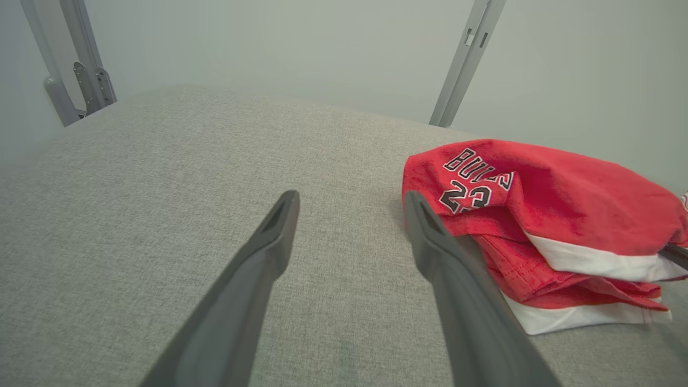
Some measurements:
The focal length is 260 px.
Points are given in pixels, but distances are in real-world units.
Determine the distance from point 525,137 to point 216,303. 94.0 centimeters.
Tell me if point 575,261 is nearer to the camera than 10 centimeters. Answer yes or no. No.
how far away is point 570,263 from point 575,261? 0.4 centimeters.
